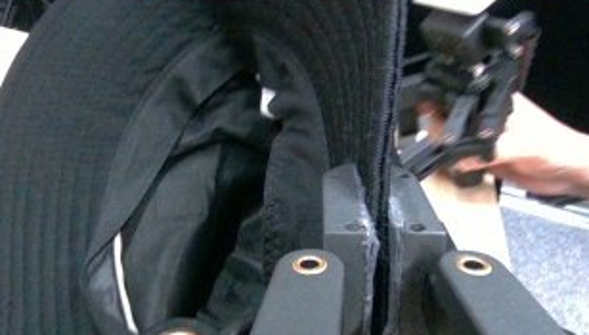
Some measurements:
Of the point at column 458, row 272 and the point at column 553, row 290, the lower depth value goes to the point at column 458, row 272.
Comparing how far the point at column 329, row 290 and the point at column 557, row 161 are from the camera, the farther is the point at column 557, row 161.
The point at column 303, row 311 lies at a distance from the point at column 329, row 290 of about 0.006 meters.
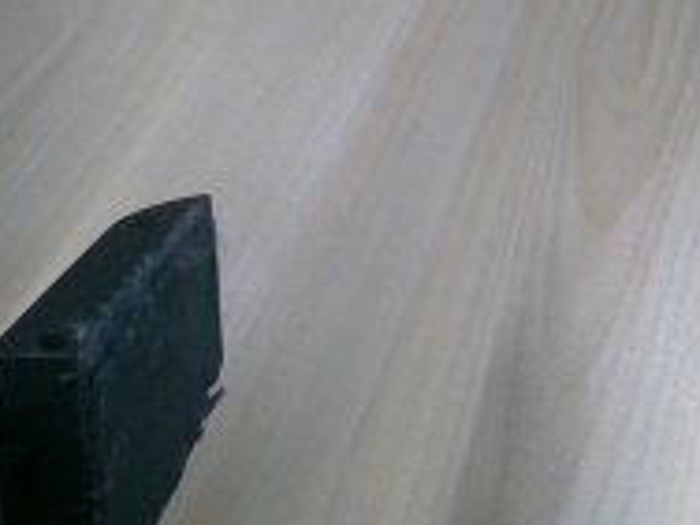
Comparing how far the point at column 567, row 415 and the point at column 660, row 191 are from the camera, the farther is the point at column 660, row 191.
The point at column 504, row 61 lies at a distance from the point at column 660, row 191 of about 0.059 meters.
